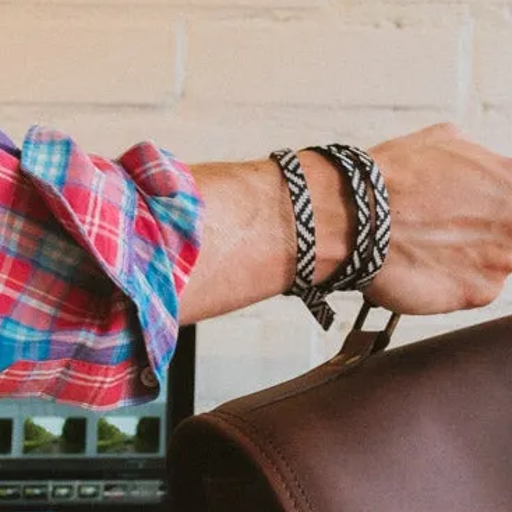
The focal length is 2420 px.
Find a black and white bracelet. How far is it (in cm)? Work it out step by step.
Pixel: (363, 228)
Edge pixels: (328, 328), (345, 144)
Size in the image = sqrt((345 - 328)**2 + (328 - 144)**2) = 185 px
Real size ~ 7.3 cm
Distance from the camera = focal length * real size / size in the image = 2420 * 7.3 / 185 = 95.5 cm
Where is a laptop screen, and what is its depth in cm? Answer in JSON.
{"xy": [2, 456], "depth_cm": 128.7}
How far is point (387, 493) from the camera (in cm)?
103.6
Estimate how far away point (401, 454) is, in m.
1.04
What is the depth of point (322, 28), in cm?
148.9
